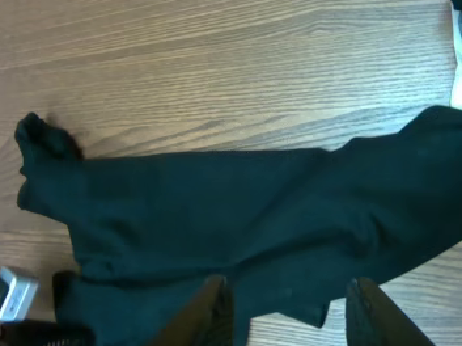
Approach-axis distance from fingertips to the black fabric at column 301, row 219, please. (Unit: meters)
Around 0.27 meters to go.
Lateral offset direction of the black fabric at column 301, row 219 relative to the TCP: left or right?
Right.
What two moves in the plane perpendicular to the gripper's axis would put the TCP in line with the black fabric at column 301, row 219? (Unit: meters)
It's 0.01 meters to the right and 0.16 meters down.
